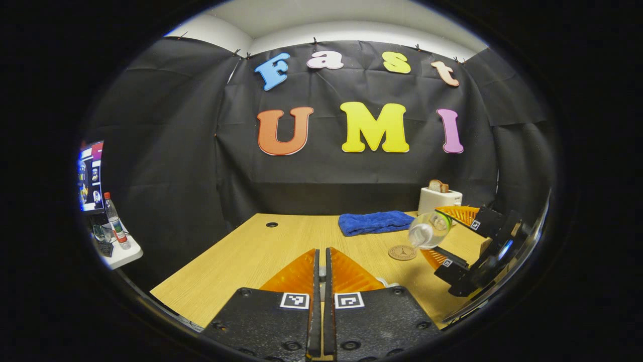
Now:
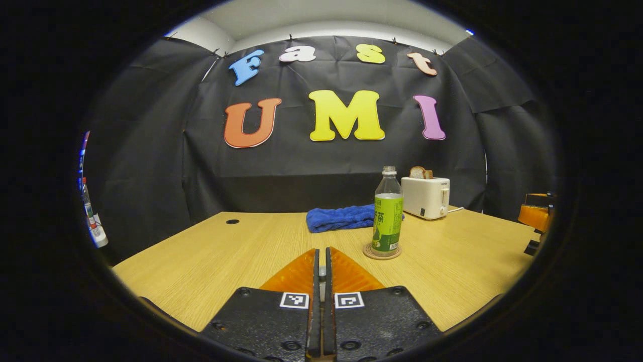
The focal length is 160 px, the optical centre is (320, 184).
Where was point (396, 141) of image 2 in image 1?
[419, 154]
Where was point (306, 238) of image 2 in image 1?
[341, 241]
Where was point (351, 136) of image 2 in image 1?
[379, 148]
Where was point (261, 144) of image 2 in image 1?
[296, 153]
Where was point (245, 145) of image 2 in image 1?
[281, 153]
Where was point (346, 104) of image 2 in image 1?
[375, 117]
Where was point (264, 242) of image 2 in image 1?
[308, 245]
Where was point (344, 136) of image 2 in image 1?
[373, 148]
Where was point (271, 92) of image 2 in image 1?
[301, 100]
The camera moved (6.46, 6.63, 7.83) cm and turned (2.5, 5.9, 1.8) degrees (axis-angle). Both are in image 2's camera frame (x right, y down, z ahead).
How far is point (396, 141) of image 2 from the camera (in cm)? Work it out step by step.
Same point in image 1: (419, 154)
Lens distortion: too large to triangulate
Estimated depth: about 62.1 cm
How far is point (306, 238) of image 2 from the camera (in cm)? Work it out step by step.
Same point in image 1: (341, 241)
Lens distortion: too large to triangulate
Estimated depth: about 39.3 cm
